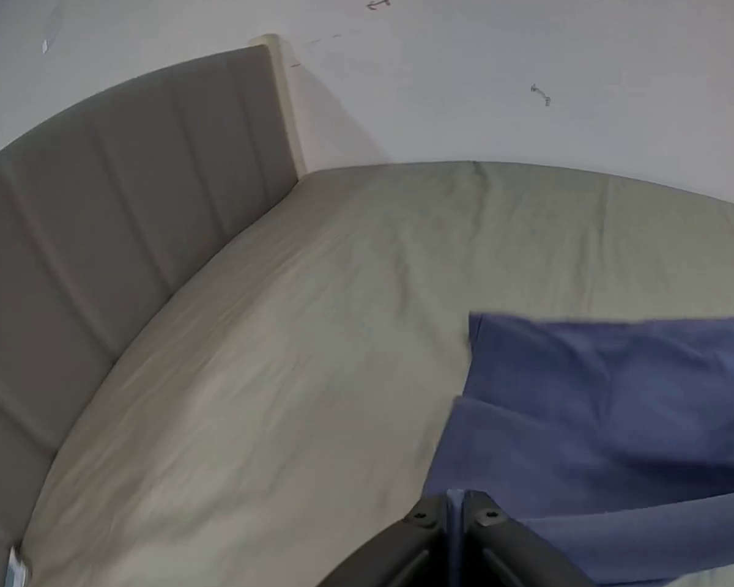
The point at (183, 208) appears at a camera distance of 0.554 metres.
Along the camera's viewing axis, the point at (381, 128) is 0.786 metres out.
Checking the point at (406, 191) against the point at (171, 493), the one with less depth is the point at (171, 493).
Seen from the camera, the point at (725, 333) lies at a depth of 0.226 metres.
The point at (233, 494) is at a depth of 0.239 metres.
Seen from the camera, the point at (543, 482) lies at a depth of 0.186 metres.
Straight-line distance, the point at (543, 482) to the point at (381, 128): 0.799 metres.
The distance separating the point at (406, 191) and the point at (183, 208) is roughly 0.398 metres.
